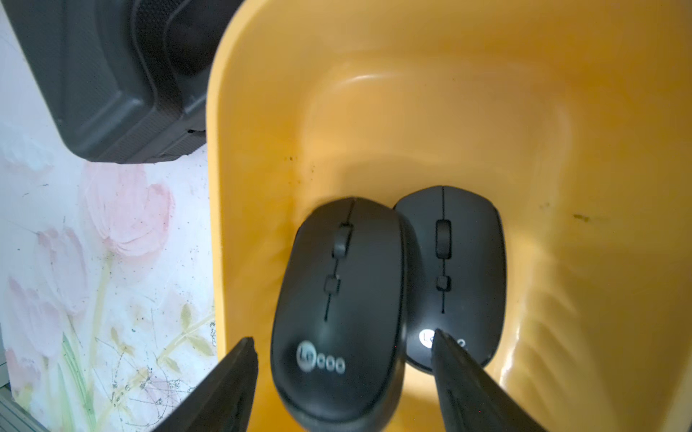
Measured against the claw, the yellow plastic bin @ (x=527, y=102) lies right.
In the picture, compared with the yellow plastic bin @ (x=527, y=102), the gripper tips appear lower.
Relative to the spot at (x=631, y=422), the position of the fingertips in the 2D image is higher.
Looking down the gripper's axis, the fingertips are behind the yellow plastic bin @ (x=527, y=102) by 2.4 inches.
